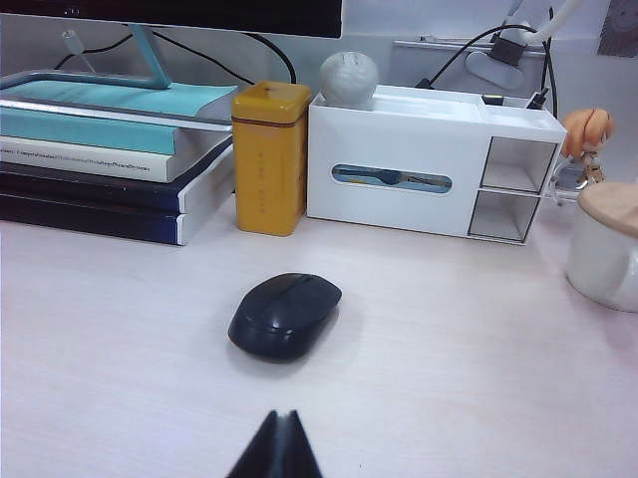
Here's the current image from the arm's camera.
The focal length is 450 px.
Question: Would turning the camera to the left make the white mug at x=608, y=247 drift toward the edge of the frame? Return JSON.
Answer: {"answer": "yes"}

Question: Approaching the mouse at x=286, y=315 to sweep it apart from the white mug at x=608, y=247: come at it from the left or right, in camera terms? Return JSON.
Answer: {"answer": "right"}

